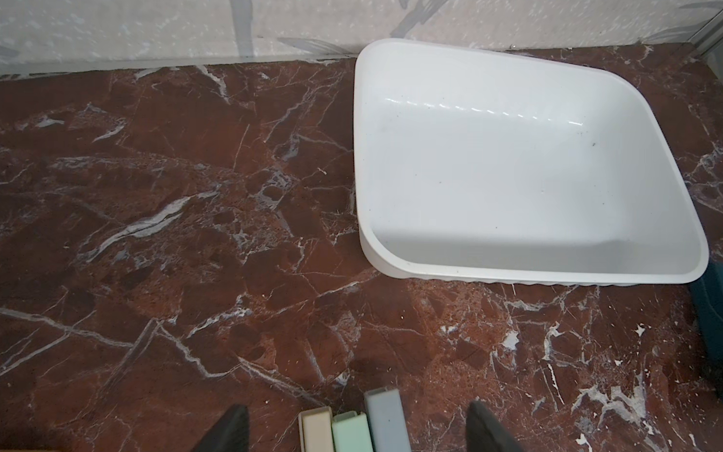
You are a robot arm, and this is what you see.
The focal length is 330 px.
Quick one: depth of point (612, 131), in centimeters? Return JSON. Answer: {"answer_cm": 42.4}
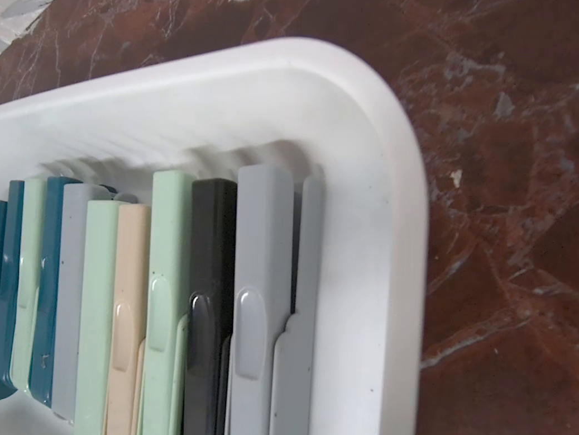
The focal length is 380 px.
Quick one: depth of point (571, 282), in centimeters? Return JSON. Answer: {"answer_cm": 12.9}
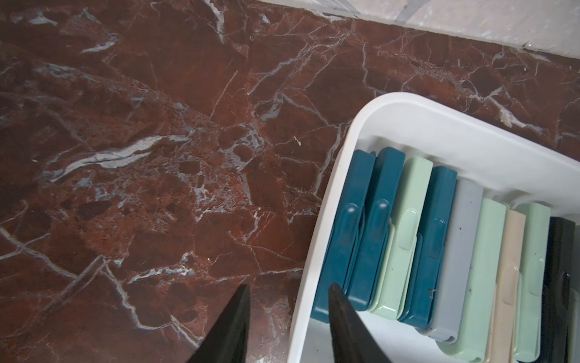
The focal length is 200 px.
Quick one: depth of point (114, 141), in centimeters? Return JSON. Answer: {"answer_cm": 19.6}
